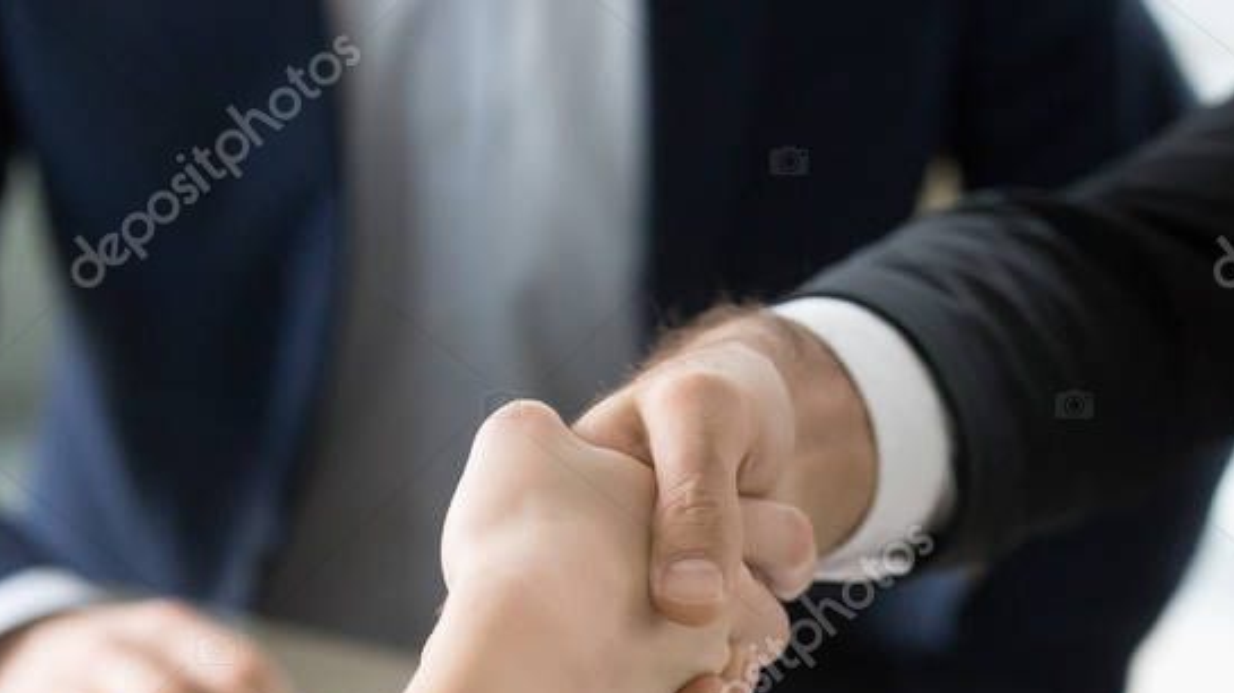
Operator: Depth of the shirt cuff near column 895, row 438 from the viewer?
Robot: about 1118 millimetres
